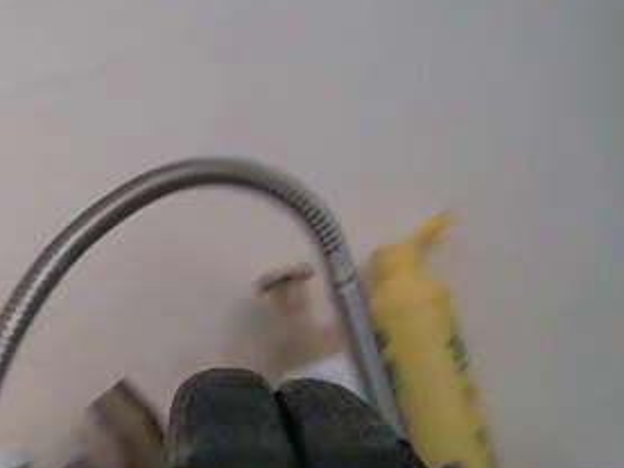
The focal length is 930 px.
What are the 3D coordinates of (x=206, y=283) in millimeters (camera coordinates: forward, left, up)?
(567, 65, -31)

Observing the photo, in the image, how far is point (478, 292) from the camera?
569 millimetres

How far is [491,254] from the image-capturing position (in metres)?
0.572

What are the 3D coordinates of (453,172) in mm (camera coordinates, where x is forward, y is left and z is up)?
(578, -85, 36)

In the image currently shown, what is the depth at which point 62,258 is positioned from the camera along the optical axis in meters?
0.385

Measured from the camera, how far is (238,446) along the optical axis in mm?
74

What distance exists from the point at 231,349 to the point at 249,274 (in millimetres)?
47

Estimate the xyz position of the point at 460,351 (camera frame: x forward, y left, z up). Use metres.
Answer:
(0.533, -0.084, -0.068)

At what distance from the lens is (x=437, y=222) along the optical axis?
564 millimetres

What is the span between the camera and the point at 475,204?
0.575 metres

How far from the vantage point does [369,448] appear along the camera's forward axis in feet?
0.250

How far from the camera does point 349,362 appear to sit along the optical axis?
509 mm

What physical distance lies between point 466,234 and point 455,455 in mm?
136

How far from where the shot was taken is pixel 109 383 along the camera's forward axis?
0.559 metres
